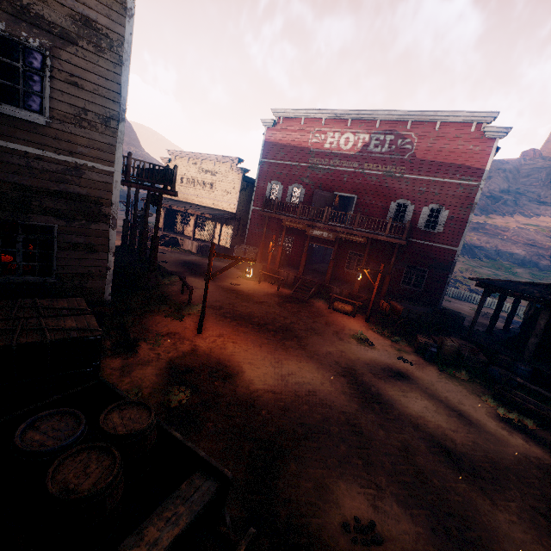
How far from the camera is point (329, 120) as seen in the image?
67.0ft

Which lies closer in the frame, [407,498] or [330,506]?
[330,506]

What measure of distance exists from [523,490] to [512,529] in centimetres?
144

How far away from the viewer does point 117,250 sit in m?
15.7

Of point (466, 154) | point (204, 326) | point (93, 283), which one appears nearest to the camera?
point (93, 283)

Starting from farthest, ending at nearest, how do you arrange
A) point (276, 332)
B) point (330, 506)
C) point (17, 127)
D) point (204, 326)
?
point (276, 332) → point (204, 326) → point (17, 127) → point (330, 506)

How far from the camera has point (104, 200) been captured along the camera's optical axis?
299 inches

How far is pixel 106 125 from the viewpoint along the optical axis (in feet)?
23.4

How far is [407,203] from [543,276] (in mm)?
34144

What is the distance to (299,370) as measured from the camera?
9062mm

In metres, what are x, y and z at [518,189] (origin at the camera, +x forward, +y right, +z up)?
(60.12, 53.08, 18.70)

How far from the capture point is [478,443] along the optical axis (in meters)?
7.34

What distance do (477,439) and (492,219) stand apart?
198 ft

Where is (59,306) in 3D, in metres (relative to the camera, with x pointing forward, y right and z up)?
(6.21, -4.87, -0.69)

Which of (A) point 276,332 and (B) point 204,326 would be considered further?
(A) point 276,332

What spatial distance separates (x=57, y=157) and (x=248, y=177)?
21.9 m

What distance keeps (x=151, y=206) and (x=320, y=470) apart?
5937cm

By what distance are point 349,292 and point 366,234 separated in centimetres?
381

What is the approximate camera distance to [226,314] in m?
12.5

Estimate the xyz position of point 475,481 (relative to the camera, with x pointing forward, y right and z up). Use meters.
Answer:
(6.08, 4.42, -4.55)

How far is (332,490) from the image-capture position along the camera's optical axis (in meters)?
5.18

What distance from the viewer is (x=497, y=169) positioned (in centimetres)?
6228

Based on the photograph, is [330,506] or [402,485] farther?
[402,485]
